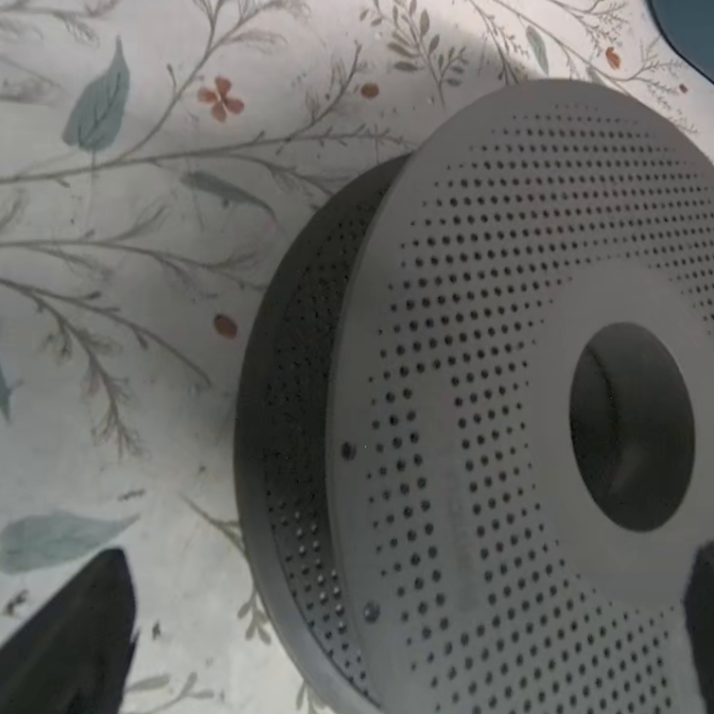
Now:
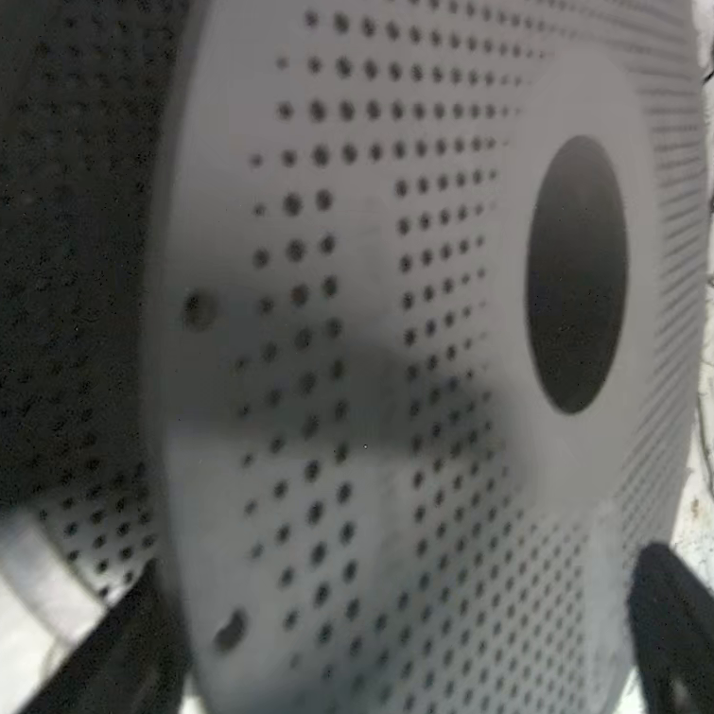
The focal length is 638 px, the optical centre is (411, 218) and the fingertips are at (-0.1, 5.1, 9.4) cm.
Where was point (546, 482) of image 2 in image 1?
[610, 577]
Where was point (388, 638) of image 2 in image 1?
[471, 655]
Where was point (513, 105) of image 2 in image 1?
[538, 318]
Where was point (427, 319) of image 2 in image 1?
[481, 454]
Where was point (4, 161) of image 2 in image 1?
[270, 382]
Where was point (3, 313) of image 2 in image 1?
[271, 468]
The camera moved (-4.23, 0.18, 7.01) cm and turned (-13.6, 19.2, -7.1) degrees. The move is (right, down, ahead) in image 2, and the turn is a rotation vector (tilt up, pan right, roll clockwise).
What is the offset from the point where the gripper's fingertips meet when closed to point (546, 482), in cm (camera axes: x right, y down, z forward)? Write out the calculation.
Same point in image 1: (610, 577)
Lens distortion: small
Corrected for the turn = (610, 577) rotated by (13.6, -19.2, 7.1) degrees = (351, 396)
Parallax in x = 351 − 546 = -195 px
Pixels from centre = 351 − 411 = -60 px
Depth = (focal length × move right − pixels from centre × move ahead) ÷ parallax = (638 × (-4.23) − (-60) × 7.01) ÷ (-195) = (-2698.74 − (-420.6)) ÷ (-195) = -2278.14 ÷ (-195) = 11.7 cm
Right of the camera ≈ 2.5 cm
Down from the camera ≈ 4.5 cm
Offset = (right, down, depth) − fingertips = (2.5, 4.5, 11.7) − (-0.1, 5.1, 9.4) = (2.6, -0.6, 2.3) cm
If I closed now, would that point be between the fingertips? no
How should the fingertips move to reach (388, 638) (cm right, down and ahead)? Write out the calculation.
Same point in image 1: (471, 655)
Lens distortion: small
Corrected for the turn = (471, 655) rotated by (13.6, -19.2, 7.1) degrees = (217, 462)
Parallax in y = 462 − 638 = -176 px
Pixels from centre = 462 − 218 = 244 px
Depth = (focal length × move down − pixels from centre × move ahead) ÷ parallax = (638 × 0.18 − 244 × 7.01) ÷ (-176) = (114.84 − 1710.44) ÷ (-176) = -1595.6 ÷ (-176) = 9.1 cm
Right of the camera ≈ -0.3 cm
Down from the camera ≈ 5.6 cm
Offset = (right, down, depth) − fingertips = (-0.3, 5.6, 9.1) − (-0.1, 5.1, 9.4) = (-0.2, 0.5, -0.3) cm
If I closed now, would that point be between the fingertips? yes
